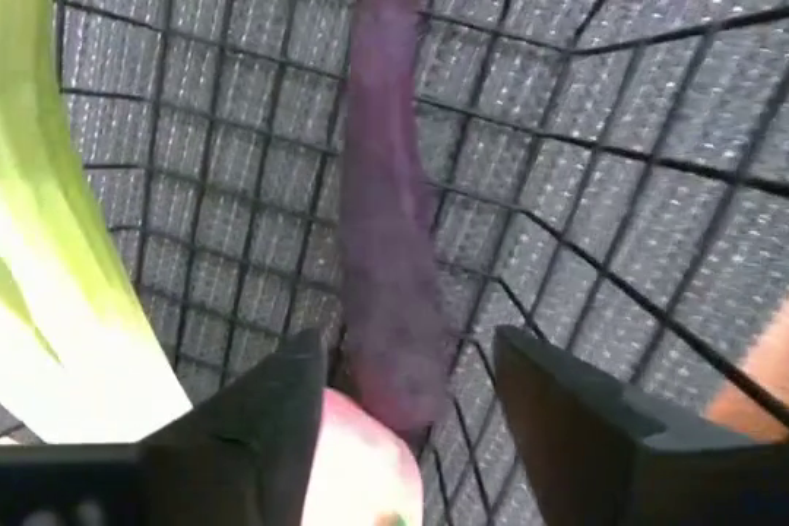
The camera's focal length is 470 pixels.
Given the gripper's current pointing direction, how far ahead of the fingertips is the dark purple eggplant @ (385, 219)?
9 centimeters.
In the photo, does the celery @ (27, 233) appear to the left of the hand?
Yep
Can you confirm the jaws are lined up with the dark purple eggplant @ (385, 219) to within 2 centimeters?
Yep
